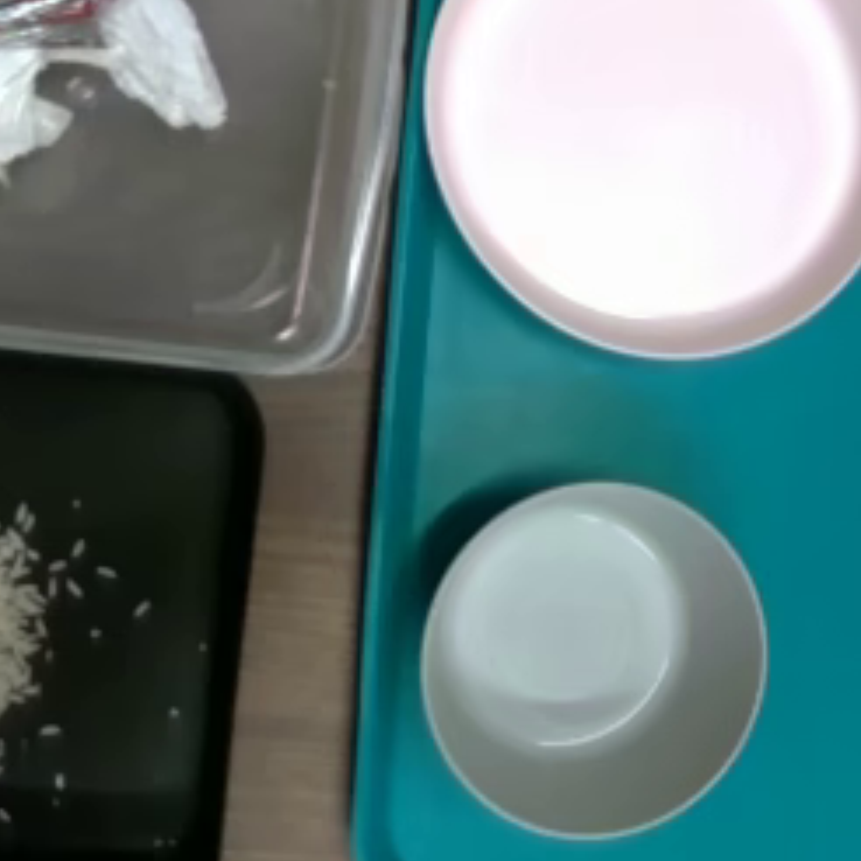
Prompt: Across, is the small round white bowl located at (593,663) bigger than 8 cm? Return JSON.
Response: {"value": true}

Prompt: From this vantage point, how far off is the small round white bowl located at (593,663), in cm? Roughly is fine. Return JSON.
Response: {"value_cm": 43}

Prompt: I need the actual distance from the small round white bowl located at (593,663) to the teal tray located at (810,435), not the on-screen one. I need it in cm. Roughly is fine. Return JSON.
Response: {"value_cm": 12}

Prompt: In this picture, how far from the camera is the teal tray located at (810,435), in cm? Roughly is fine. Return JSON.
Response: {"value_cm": 45}

